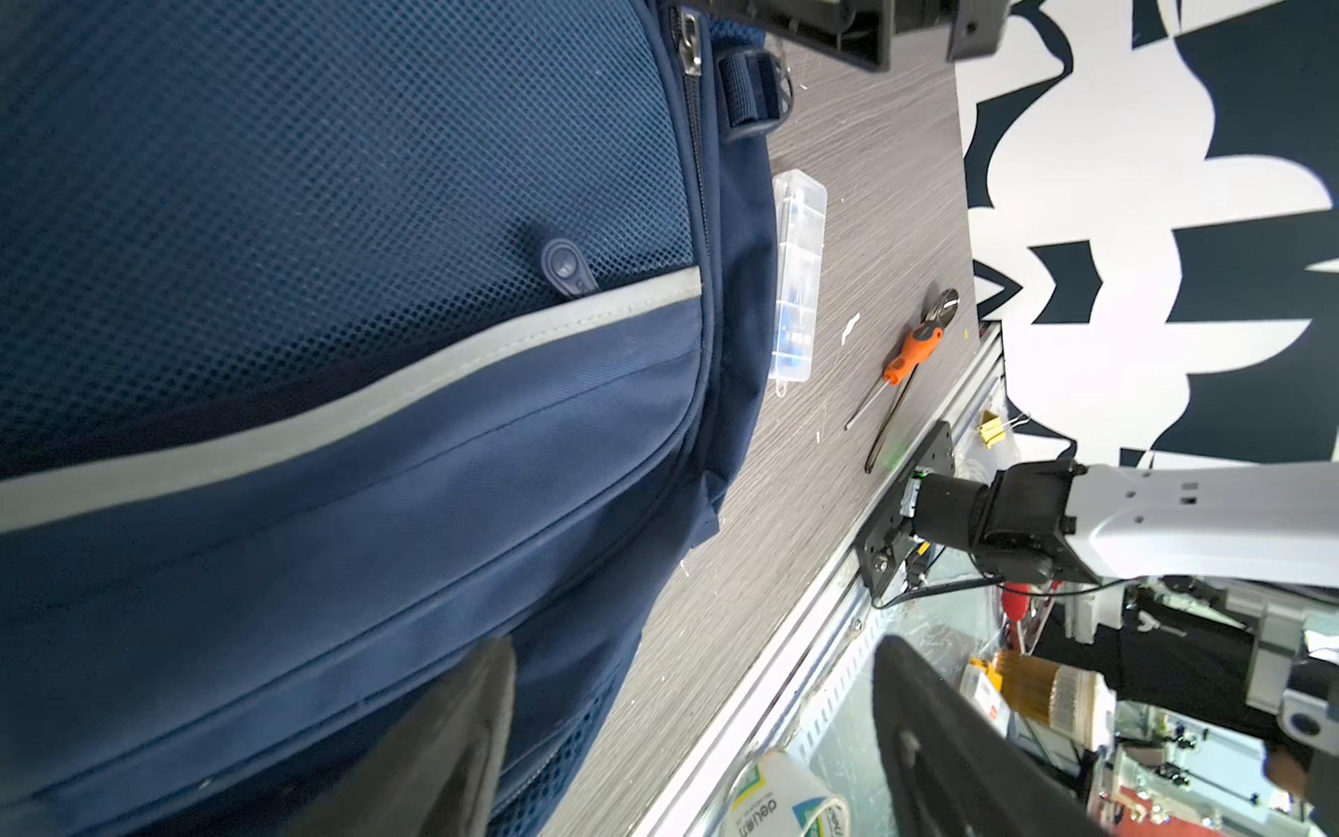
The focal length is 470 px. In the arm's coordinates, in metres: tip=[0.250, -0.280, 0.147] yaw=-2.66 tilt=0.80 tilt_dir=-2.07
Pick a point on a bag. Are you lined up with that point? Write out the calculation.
Bag: pixel (363, 471)
Going straight down, the gripper lands at: (526, 563)
Gap right in the picture ≈ -0.043 m
Gap up in the picture ≈ 0.034 m
Picture right, in the arm's axes = (cos(yaw), sin(yaw)) = (cos(-2.66), sin(-2.66)) = (-0.886, -0.463)
Picture up, in the arm's axes = (-sin(yaw), cos(yaw)) = (0.463, -0.886)
Move = gap right * picture right + gap up * picture up = -0.043 * (-0.886, -0.463) + 0.034 * (0.463, -0.886) = (0.054, -0.010) m
Target = tip + move = (0.250, -0.280) + (0.054, -0.010) = (0.304, -0.290) m
Length of the move = sqrt(0.054^2 + (-0.010)^2) = 0.055 m
Lined up (within 0.02 m)? 0.055 >= 0.02, so no
